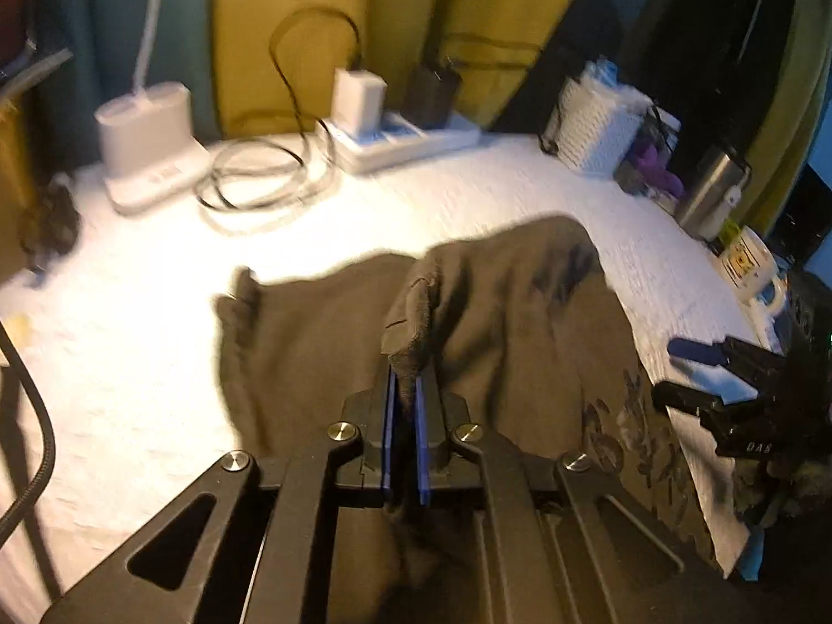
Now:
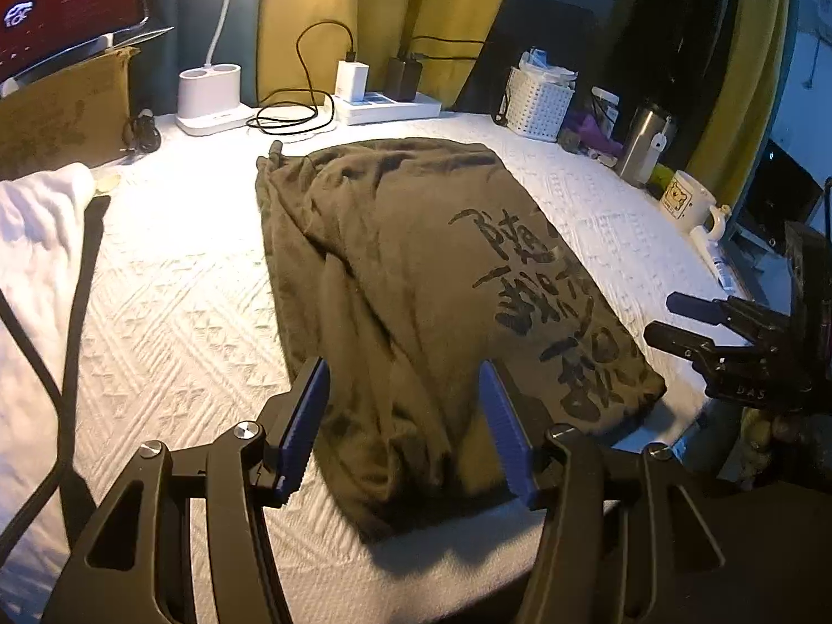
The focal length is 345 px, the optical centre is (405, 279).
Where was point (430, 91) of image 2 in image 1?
[465, 109]
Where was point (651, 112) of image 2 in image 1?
[727, 157]
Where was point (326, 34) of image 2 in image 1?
[317, 31]
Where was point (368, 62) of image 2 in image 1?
[382, 71]
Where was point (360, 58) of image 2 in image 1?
[370, 65]
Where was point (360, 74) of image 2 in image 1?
[371, 97]
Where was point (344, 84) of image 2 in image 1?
[346, 109]
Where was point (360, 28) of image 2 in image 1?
[370, 19]
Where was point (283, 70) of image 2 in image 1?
[254, 85]
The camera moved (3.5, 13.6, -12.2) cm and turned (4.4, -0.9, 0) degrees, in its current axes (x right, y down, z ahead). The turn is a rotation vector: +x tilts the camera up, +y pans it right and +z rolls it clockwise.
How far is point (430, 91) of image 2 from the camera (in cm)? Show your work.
In image 1: (465, 109)
Lens distortion: too large to triangulate
Depth ≈ 51.2 cm
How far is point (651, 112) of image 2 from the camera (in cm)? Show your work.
In image 1: (727, 157)
Lens distortion: too large to triangulate
Depth ≈ 40.7 cm
